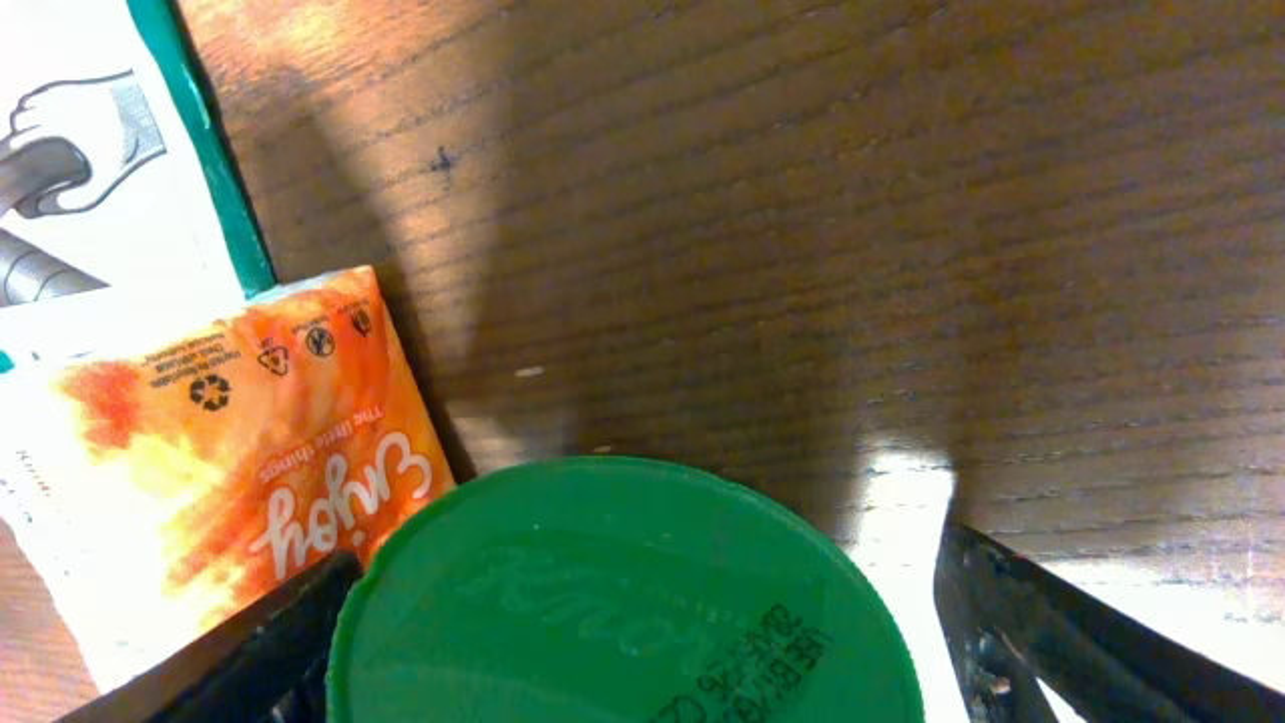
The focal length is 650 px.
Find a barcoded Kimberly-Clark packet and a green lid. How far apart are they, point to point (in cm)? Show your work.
Barcoded Kimberly-Clark packet: pixel (225, 454), depth: about 8.3 cm
Green lid: pixel (605, 591), depth: about 7.0 cm
Difference across the image: about 5.1 cm
Depth difference = 8.3 - 7.0 = 1.3 cm
Total distance = sqrt(difference across the image^2 + depth difference^2) = sqrt(5.1^2 + 1.3^2) = 5.3 cm
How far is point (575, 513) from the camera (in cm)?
7.9
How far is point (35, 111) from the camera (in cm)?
10.9
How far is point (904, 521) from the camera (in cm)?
9.6
